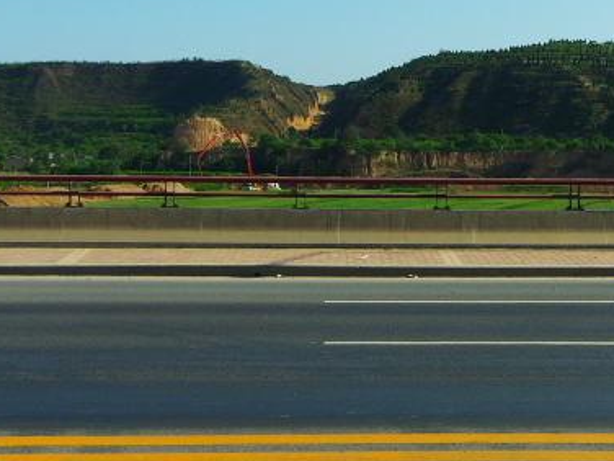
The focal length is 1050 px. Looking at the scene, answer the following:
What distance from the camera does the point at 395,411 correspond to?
7.47 m

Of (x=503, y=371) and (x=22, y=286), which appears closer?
(x=503, y=371)

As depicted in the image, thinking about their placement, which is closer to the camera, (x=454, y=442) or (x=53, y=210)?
(x=454, y=442)

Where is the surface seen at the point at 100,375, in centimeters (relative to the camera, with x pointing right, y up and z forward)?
(-159, -112, 889)

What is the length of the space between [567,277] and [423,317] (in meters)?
4.40

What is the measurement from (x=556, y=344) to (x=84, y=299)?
6066 mm

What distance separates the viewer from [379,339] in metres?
10.3

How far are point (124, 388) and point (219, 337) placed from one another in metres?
2.16

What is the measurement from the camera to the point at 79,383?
861cm

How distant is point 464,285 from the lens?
14.4 m

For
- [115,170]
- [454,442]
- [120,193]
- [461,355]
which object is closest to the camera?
[454,442]

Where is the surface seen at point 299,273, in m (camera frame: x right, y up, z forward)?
(-0.07, -0.62, 15.65)

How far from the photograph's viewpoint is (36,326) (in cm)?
1140

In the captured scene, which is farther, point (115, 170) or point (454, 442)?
point (115, 170)

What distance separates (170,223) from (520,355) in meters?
10.6

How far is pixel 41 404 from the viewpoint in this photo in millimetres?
7980

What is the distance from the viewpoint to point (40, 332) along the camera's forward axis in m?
11.0

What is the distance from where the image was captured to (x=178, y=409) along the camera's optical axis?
7.71 meters

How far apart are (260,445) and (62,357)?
11.3 ft

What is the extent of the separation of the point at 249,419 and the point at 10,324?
4880mm

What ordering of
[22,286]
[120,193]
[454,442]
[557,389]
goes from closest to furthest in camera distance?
[454,442], [557,389], [22,286], [120,193]

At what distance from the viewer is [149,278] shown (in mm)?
15580

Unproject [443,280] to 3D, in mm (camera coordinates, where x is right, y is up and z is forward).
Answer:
(1953, -712, 14966)
